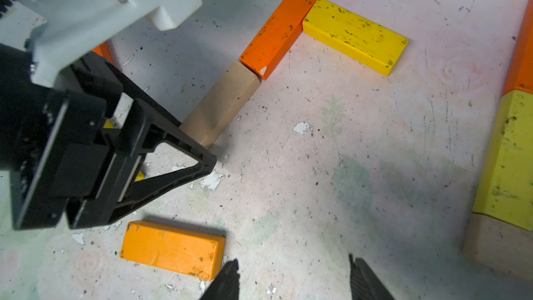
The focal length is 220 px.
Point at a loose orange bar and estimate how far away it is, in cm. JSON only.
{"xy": [173, 249], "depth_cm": 18.5}
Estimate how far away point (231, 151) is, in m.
0.207
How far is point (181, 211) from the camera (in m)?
0.204
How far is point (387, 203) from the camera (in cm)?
17.6
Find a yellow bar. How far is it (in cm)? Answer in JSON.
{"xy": [355, 34], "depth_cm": 19.4}
